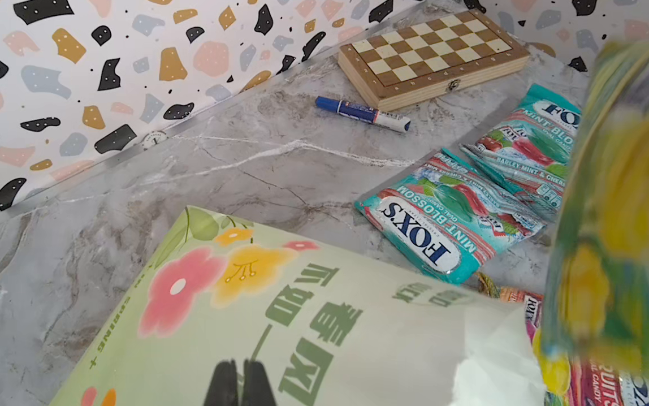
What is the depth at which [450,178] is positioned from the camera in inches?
18.86

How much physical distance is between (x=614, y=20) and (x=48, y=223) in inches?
32.69

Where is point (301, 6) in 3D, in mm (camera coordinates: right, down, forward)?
(-37, -278, 556)

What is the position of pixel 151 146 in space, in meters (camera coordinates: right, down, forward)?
(-0.252, -0.076, 0.508)

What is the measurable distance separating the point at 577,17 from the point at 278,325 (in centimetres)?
71.1

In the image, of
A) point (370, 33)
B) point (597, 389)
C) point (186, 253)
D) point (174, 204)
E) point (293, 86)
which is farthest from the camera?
point (370, 33)

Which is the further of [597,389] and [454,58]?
[454,58]

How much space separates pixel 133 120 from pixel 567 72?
0.64 meters

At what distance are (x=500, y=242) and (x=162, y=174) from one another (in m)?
0.39

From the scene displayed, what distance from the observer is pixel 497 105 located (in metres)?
0.59

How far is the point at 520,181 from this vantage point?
18.99 inches

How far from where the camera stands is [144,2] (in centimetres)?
39.2

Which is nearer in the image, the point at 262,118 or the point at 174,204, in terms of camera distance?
the point at 174,204

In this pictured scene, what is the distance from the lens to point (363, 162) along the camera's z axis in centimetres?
51.3

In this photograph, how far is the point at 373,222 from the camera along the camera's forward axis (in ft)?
1.49

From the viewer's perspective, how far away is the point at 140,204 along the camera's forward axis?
44.3 cm

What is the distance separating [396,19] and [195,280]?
0.61 metres

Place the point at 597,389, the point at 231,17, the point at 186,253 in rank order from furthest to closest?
the point at 231,17 → the point at 597,389 → the point at 186,253

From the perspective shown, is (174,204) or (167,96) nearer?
(174,204)

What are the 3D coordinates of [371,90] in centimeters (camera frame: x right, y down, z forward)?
(6.0, -14.8, 54.3)

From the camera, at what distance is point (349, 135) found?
0.53 meters

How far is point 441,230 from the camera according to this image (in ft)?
1.41

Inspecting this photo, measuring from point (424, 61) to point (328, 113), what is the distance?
158mm
